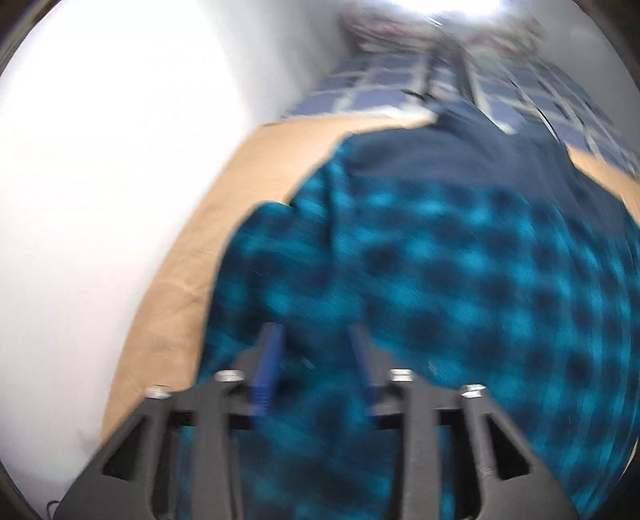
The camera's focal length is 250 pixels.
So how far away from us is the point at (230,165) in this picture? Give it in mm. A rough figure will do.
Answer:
437 mm
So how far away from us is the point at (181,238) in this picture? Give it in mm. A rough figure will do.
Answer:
371 mm
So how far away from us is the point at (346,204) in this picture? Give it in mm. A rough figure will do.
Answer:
270 mm
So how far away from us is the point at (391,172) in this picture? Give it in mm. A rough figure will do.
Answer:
288 mm
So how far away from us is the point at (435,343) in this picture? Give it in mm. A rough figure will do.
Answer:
164 mm
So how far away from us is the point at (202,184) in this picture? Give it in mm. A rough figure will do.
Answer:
416 mm
